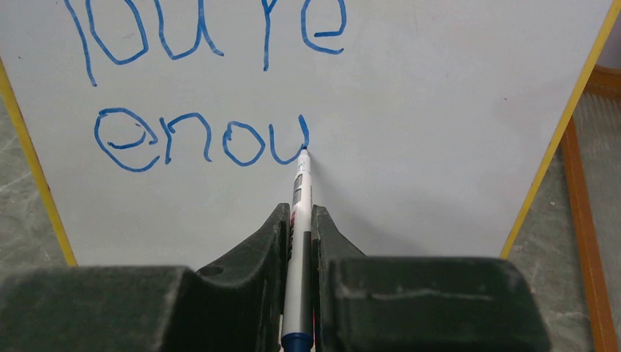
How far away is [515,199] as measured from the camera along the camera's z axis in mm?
239

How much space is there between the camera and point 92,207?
0.704ft

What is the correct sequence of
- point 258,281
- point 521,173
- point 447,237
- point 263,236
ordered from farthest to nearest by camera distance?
point 447,237 > point 521,173 > point 263,236 > point 258,281

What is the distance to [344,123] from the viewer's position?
0.202 meters

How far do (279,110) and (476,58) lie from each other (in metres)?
0.122

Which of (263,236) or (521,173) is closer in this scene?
(263,236)

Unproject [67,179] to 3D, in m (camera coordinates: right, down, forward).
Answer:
(-0.162, 0.003, 0.204)

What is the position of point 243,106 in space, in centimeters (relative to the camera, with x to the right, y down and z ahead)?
(-4.4, -4.1, 19.3)

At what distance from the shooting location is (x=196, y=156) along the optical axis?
20.5 centimetres

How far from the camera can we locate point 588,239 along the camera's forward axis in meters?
0.331

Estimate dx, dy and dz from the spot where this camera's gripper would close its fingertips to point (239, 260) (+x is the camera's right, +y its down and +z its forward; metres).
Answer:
(-0.015, 0.004, -0.065)

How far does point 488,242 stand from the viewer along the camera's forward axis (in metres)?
0.258

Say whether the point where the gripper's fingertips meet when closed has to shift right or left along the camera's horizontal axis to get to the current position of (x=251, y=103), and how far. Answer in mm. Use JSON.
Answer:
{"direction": "left", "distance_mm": 34}

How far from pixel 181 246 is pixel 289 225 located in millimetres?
141

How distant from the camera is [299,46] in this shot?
180 millimetres

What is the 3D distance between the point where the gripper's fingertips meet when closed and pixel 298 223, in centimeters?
1.4

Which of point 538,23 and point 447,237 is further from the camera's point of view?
point 447,237

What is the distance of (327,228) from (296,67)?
0.109m

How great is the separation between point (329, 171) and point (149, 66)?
125mm

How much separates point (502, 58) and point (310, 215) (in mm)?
152

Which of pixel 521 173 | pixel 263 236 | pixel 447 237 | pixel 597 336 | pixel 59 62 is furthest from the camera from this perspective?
pixel 597 336

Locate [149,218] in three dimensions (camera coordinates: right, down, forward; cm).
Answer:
(-11.8, 3.1, 22.2)

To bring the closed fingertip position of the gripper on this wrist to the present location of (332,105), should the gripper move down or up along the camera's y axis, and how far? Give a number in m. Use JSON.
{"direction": "up", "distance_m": 0.061}

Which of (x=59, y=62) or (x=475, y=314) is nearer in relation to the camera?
(x=475, y=314)

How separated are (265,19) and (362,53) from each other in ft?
0.189

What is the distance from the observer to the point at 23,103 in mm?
181

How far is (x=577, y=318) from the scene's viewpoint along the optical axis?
316 millimetres
